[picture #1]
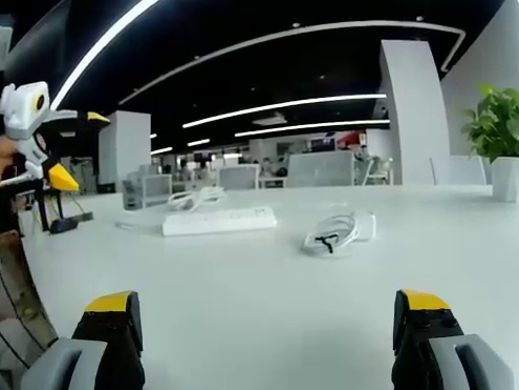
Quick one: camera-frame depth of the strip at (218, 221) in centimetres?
39 cm

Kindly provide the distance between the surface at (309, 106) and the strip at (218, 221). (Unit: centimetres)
460 cm

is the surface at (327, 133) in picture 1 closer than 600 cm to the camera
yes

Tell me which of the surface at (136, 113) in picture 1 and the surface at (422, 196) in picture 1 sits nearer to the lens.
the surface at (422, 196) in picture 1

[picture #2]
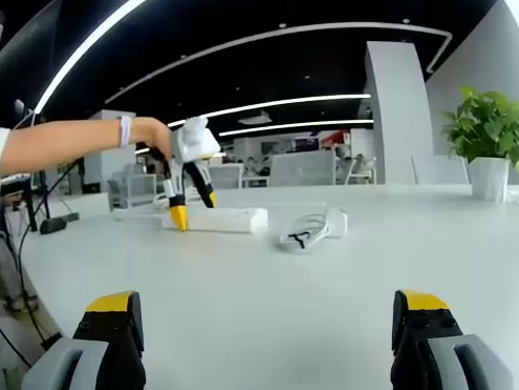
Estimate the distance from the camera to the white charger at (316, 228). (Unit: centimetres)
29 cm

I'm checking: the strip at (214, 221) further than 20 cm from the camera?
yes

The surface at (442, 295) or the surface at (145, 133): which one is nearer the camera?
the surface at (442, 295)

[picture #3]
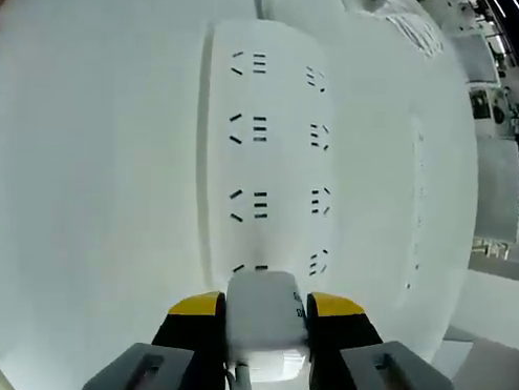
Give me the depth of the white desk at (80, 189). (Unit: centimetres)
11 cm

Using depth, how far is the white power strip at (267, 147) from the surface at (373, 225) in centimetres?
16 cm

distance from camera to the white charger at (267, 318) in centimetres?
8 cm

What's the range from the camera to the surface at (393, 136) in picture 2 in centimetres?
251 cm

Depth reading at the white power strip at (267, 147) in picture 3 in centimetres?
13 cm

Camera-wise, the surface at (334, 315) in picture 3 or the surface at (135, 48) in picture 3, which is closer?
the surface at (334, 315) in picture 3

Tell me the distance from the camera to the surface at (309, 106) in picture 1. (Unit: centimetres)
440 cm

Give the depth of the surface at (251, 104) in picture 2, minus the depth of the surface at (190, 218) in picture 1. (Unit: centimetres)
409 cm

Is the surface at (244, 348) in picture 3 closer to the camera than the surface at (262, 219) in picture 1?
yes

